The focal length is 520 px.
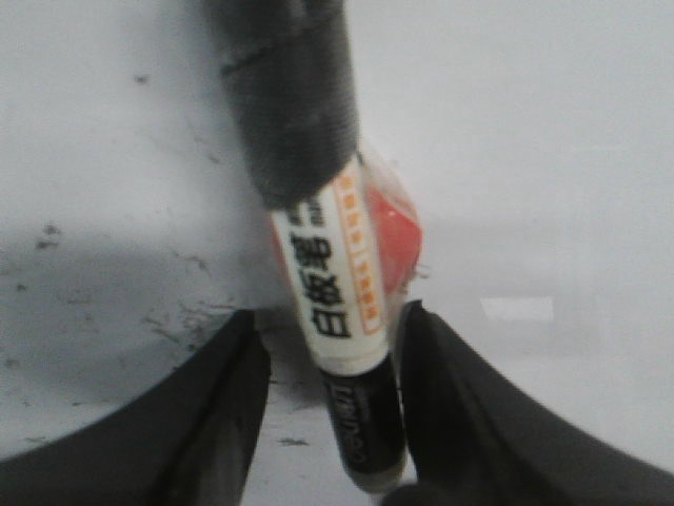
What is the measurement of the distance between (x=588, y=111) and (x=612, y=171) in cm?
1.5

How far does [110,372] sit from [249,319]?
0.043m

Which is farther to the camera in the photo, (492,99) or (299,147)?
(492,99)

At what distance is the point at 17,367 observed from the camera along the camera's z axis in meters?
0.127

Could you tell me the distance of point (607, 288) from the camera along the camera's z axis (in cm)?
12.1

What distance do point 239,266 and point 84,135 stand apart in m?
0.040

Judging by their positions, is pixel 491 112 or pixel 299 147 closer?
pixel 299 147

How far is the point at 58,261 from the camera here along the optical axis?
0.370ft

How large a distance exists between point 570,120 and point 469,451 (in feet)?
0.211

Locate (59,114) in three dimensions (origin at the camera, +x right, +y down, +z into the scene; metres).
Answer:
(-0.052, -0.022, 0.097)

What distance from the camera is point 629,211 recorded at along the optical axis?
11.1 centimetres

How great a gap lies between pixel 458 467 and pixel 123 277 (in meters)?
0.079

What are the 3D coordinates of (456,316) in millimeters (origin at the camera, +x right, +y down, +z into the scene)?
(28, 21, 124)

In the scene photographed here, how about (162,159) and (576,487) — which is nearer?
(576,487)

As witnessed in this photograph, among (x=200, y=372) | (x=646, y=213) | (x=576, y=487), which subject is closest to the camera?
(x=576, y=487)

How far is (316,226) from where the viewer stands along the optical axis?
80 mm

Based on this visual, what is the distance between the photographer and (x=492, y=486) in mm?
71

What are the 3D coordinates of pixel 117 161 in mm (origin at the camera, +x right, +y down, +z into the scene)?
(-43, -13, 102)

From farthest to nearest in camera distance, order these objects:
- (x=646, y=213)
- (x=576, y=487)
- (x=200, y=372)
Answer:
(x=646, y=213), (x=200, y=372), (x=576, y=487)

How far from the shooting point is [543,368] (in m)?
0.133

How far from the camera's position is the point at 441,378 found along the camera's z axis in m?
0.093

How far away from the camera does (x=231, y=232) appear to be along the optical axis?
0.111m

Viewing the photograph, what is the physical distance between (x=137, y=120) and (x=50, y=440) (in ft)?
0.314
